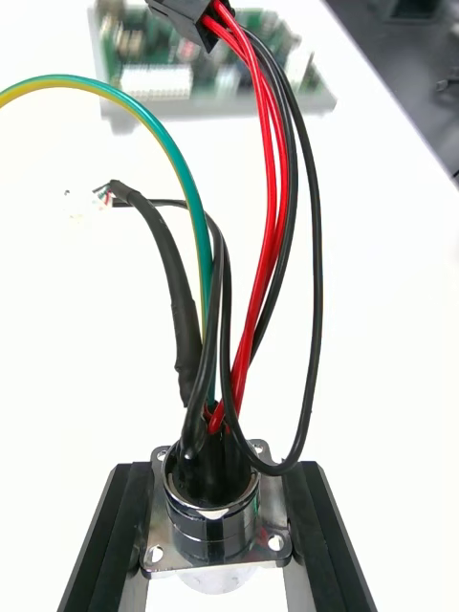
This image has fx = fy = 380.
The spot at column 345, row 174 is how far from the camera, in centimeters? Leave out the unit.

49.8

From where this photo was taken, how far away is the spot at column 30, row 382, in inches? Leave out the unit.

12.0

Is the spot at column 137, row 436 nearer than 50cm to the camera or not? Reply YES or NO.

YES

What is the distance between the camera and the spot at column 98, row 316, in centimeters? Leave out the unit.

34.0

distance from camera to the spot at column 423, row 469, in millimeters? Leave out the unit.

317

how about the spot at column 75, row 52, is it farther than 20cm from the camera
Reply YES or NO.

YES

